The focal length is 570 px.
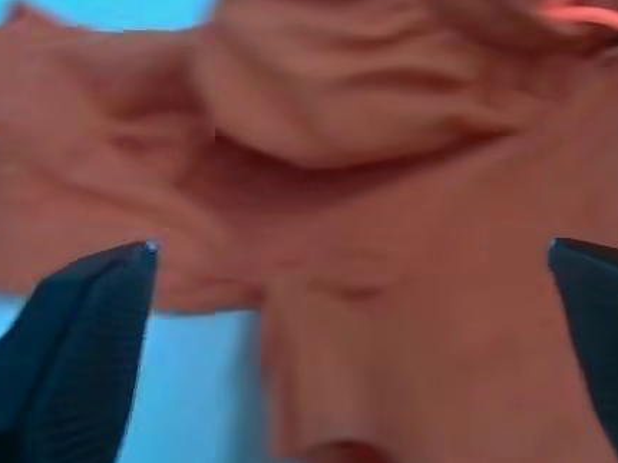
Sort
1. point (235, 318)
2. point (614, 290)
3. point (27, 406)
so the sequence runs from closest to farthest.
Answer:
point (27, 406) < point (614, 290) < point (235, 318)

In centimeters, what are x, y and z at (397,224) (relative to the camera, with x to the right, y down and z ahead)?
(4.0, -0.3, 25.7)

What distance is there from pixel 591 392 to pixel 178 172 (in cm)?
20.9

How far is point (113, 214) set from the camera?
0.810 ft

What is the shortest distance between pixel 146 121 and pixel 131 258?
0.199 m

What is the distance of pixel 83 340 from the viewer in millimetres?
71

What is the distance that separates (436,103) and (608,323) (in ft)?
0.590

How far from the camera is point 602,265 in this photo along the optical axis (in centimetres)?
8.6

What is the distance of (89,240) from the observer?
24.1 centimetres

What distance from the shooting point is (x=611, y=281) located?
8.4 centimetres

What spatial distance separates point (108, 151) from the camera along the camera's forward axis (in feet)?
0.855

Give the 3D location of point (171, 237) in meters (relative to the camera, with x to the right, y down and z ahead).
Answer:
(-0.059, 0.002, 0.244)

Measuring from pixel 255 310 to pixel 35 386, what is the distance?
0.585 ft

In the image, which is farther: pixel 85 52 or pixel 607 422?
pixel 85 52

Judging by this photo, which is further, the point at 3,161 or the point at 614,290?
the point at 3,161

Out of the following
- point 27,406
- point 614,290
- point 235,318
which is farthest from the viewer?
point 235,318

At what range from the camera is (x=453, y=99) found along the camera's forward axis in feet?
0.831

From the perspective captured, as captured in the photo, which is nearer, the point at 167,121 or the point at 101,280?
the point at 101,280

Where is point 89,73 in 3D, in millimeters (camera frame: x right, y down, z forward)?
(-108, -78, 275)

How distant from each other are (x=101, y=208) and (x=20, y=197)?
3.5cm

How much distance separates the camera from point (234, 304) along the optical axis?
0.234 metres

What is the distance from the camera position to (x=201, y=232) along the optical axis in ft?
0.808

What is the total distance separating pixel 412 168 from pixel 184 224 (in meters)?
0.110
